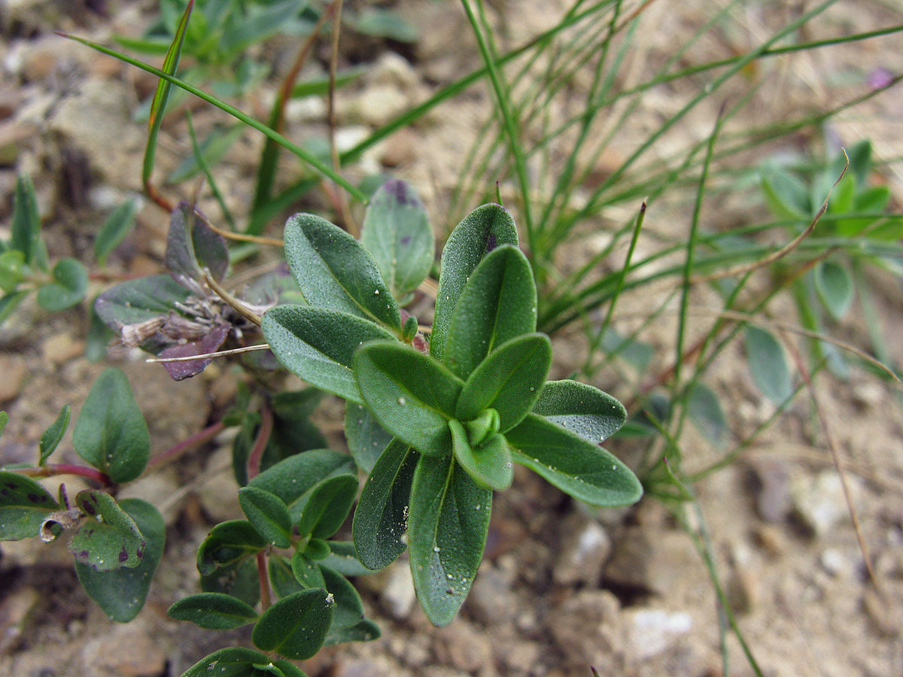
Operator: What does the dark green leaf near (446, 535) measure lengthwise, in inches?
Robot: 0.5
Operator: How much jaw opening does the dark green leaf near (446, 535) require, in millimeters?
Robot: 6
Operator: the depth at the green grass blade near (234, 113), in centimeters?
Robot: 7.4
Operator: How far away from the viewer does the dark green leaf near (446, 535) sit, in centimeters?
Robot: 6.2
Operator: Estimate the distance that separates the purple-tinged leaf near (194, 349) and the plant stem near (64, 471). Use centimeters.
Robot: 1.6
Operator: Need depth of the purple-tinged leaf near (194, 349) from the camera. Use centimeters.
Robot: 7.2
